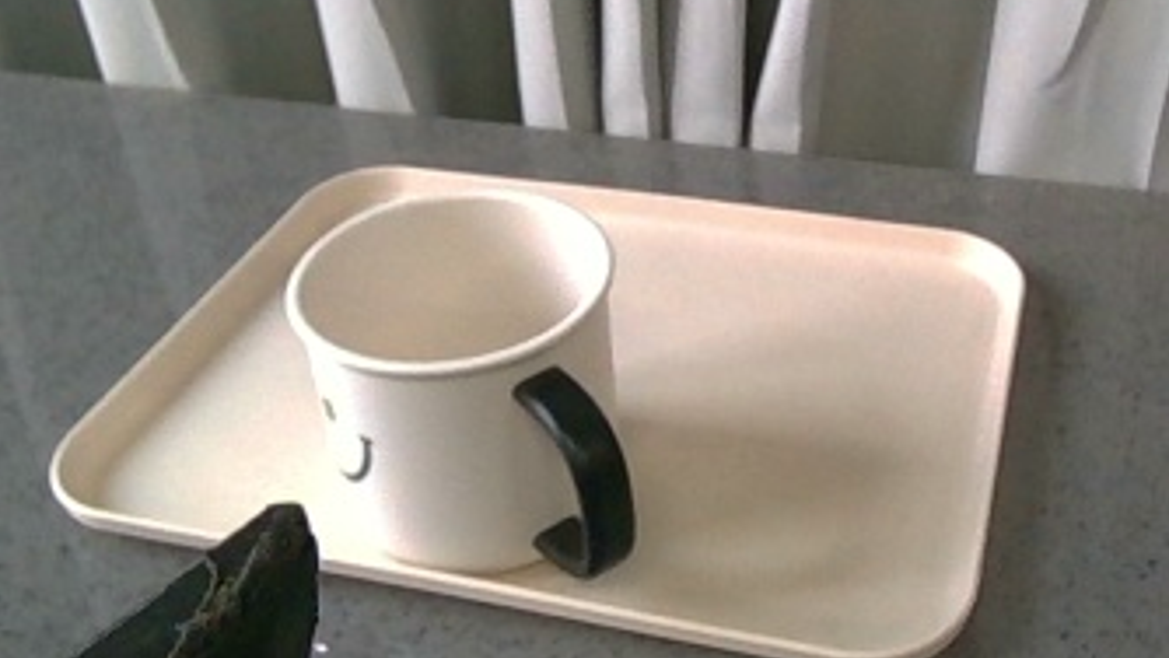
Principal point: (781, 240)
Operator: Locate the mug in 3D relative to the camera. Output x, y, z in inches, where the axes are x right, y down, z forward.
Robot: (-3.5, 1.4, 14.9)
